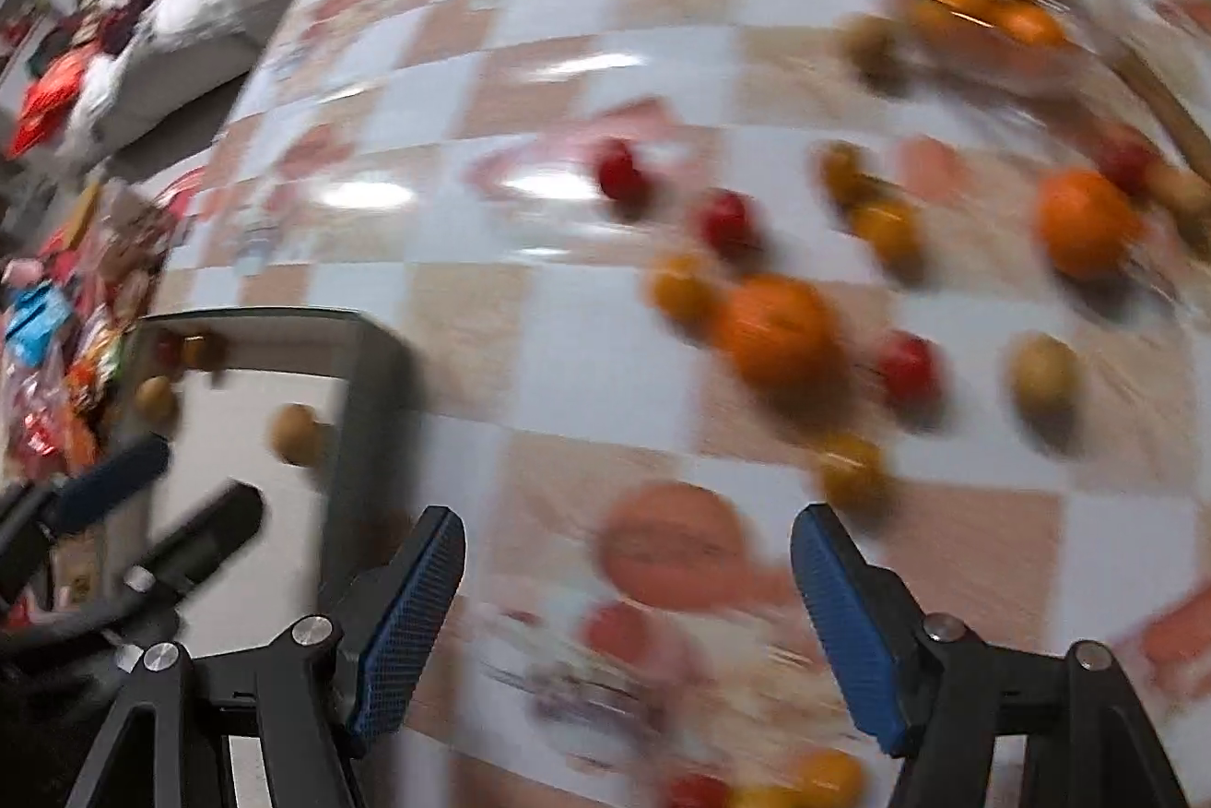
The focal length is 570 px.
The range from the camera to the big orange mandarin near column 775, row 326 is 153 millimeters.
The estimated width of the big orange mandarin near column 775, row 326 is 33 millimeters.
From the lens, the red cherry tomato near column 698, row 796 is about 134 millimeters away.
